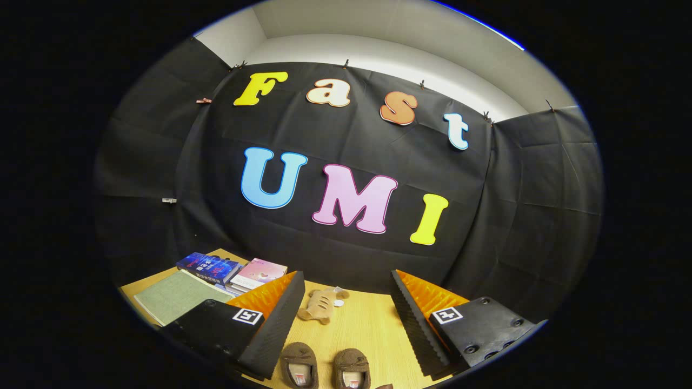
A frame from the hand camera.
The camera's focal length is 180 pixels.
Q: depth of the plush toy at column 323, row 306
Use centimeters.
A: Close to 49.8 centimetres.
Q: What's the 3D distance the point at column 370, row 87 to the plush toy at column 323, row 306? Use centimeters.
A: Somewhere around 118.6 centimetres.
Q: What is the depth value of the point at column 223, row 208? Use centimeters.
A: I'd say 81.3 centimetres.
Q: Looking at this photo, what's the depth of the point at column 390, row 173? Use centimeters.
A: 82.3 centimetres or so.
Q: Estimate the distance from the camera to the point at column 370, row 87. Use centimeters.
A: Roughly 78.3 centimetres from the viewpoint.
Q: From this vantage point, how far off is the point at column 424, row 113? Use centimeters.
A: 80.0 centimetres from the camera.
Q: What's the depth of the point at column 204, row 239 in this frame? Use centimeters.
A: The point at column 204, row 239 sits about 80.4 centimetres away.
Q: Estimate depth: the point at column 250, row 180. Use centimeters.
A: 80.5 centimetres or so.
